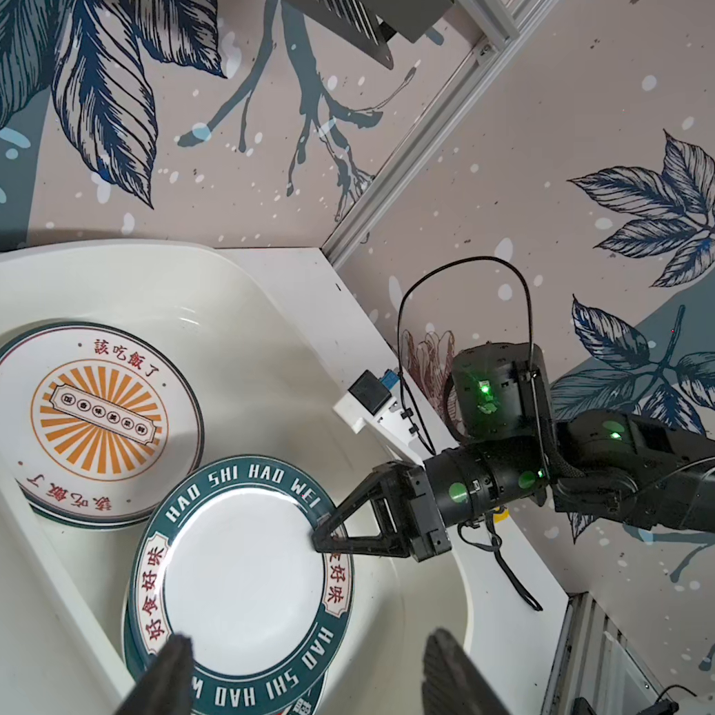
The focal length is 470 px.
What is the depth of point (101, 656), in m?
0.244
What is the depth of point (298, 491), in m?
0.407
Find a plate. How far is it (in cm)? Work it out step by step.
Position in the image: (234, 580)
Edge pixels: (163, 501), (325, 669)
Span in the image = √((325 - 163)² + (669 - 501)²) = 233 px
Actual span ≈ 18.5 cm
Depth = focal length × actual span / span in the image = 470 × 18.5 / 233 = 37.3 cm
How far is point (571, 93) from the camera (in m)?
0.647
